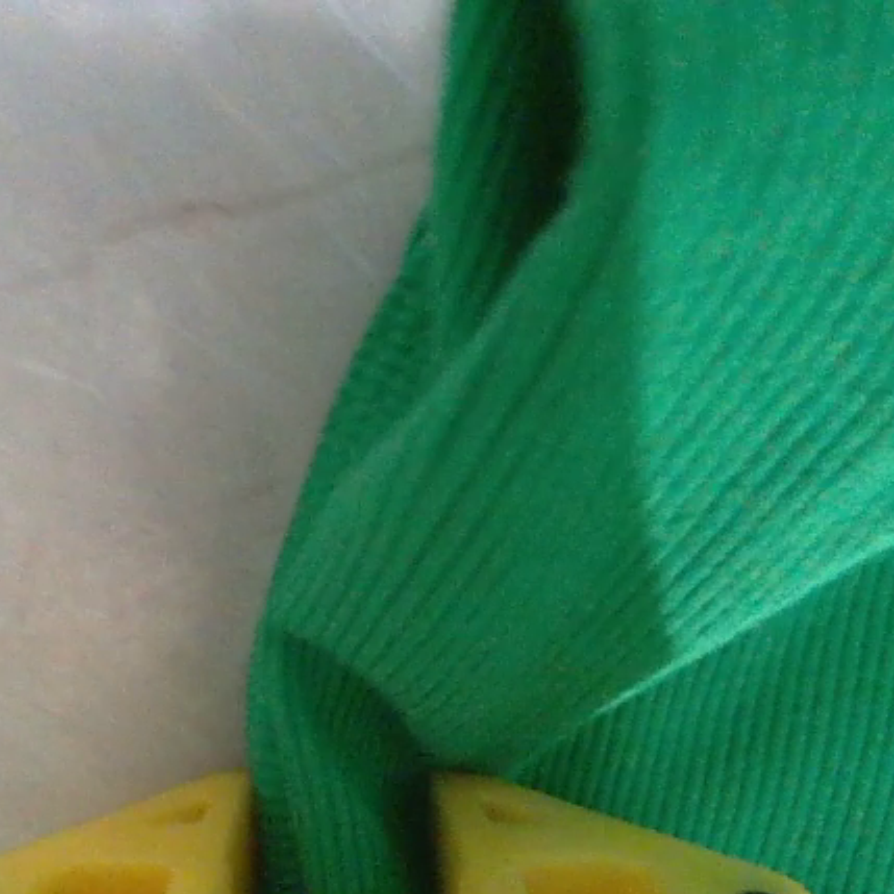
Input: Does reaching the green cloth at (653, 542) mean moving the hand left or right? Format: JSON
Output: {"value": "right"}
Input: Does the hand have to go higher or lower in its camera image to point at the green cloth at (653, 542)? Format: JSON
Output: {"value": "up"}
